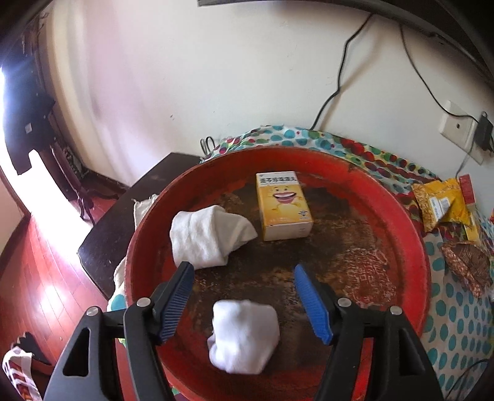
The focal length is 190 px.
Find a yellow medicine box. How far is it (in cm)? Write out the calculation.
Pixel: (283, 209)
Opposite edges: (259, 208), (306, 201)
Size in the image = sqrt((306 - 259)**2 + (208 - 201)**2) = 48 px
Physical size ~ 5.3 cm
Distance = focal length * physical size / size in the image = 190 * 5.3 / 48 = 21.0 cm
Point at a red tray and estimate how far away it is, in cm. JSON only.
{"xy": [355, 213], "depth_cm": 22.6}
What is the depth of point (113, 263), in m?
0.352
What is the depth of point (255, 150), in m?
0.271
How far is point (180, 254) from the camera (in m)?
0.169
